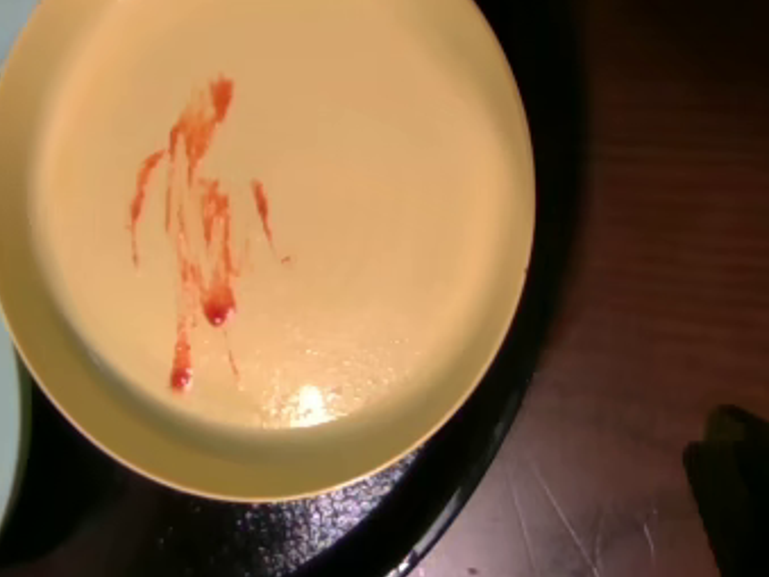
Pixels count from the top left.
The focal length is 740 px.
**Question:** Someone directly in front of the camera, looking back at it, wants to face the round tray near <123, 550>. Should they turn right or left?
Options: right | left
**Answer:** right

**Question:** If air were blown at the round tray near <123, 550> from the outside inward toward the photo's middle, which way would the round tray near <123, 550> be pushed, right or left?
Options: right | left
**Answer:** right

